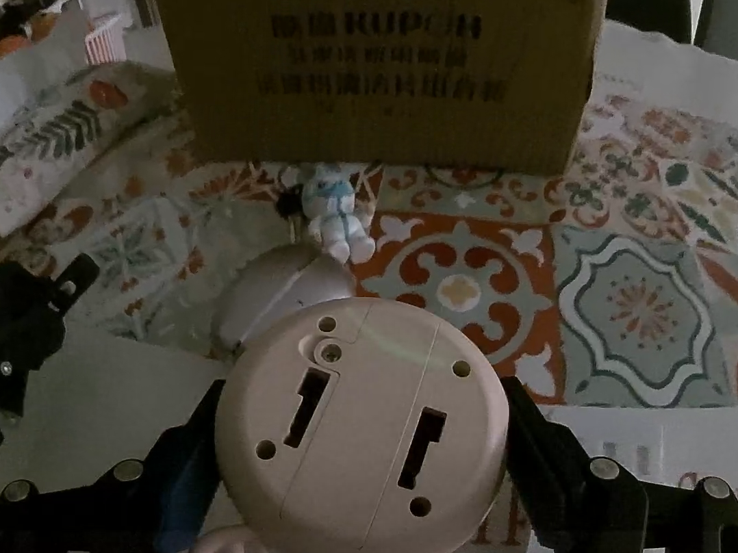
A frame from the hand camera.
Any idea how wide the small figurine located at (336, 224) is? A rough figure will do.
25 millimeters
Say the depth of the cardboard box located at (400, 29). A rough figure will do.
175 millimeters
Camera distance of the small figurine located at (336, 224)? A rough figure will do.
191 millimeters
